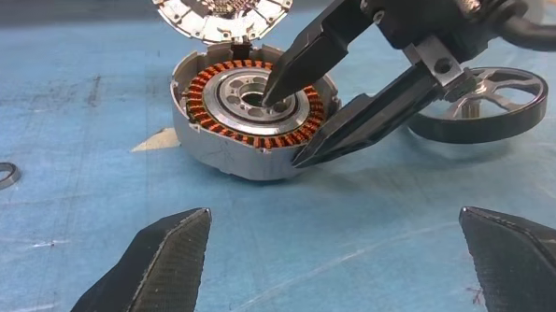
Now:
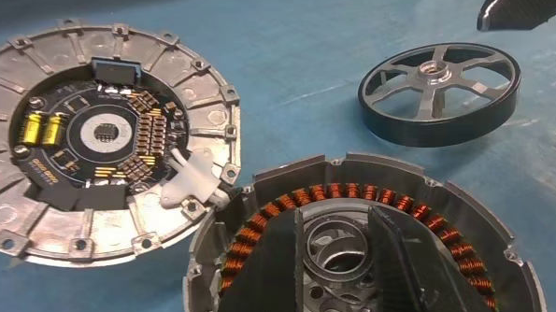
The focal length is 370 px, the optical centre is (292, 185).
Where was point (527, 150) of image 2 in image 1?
[543, 165]
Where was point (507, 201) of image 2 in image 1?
[500, 193]
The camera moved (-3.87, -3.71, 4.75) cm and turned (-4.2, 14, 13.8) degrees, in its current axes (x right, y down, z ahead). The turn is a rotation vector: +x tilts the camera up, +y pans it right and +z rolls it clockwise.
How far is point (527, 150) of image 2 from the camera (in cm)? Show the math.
Match in image 1: (543, 165)
Lens distortion: small
Without the rotation = (543, 165) rotated by (4.2, -14, -13.8) degrees = (417, 99)
Shift in x = 417 - 527 = -110 px
Pixels from centre = 417 - 292 = 125 px
Depth = (focal length * move right - pixels from centre * move ahead) / shift = (370 * (-3.87) - 125 * 4.75) / (-110) = (-1431.9 - 593.75) / (-110) = -2025.65 / (-110) = 18.4 cm
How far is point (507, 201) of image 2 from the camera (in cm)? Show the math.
Match in image 1: (500, 193)
Lens distortion: small
Without the rotation = (500, 193) rotated by (4.2, -14, -13.8) degrees = (388, 131)
Shift in x = 388 - 507 = -119 px
Pixels from centre = 388 - 292 = 96 px
Depth = (focal length * move right - pixels from centre * move ahead) / shift = (370 * (-3.87) - 96 * 4.75) / (-119) = (-1431.9 - 456) / (-119) = -1887.9 / (-119) = 15.9 cm
